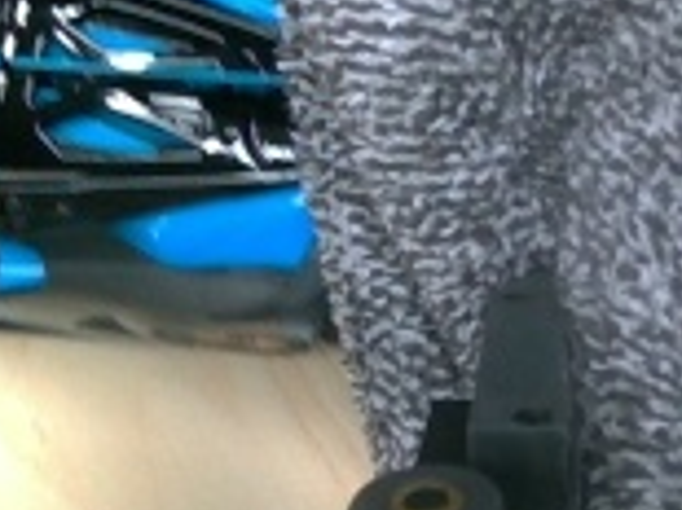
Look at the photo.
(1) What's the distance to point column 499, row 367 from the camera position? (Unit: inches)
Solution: Looks like 3.1 in.
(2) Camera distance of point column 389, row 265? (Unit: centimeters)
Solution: Roughly 10.1 cm from the viewpoint.
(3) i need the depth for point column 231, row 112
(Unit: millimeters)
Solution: About 146 mm from the camera.
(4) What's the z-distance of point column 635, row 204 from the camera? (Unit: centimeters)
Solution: 9.2 cm.
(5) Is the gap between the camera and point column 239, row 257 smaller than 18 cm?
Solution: yep
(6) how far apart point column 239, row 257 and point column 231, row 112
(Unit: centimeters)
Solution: approx 2.2 cm
